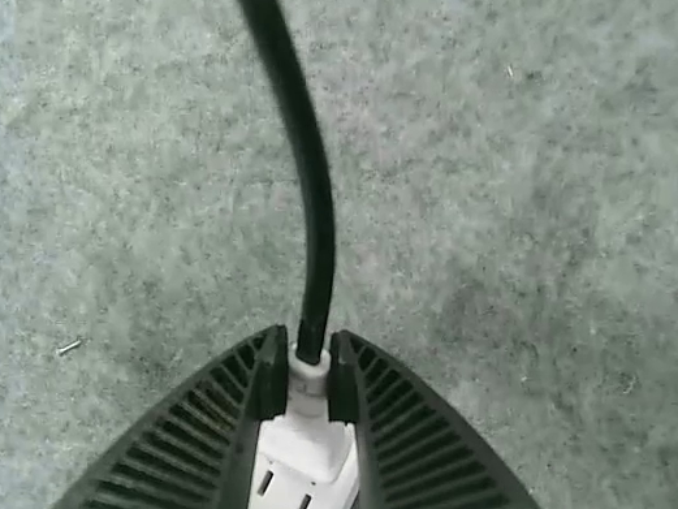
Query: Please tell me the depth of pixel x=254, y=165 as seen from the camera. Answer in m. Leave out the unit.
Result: 0.203
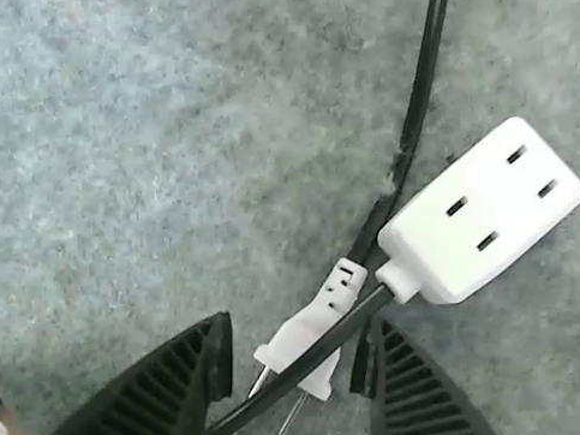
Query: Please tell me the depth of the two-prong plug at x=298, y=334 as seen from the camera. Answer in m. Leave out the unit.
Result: 0.153
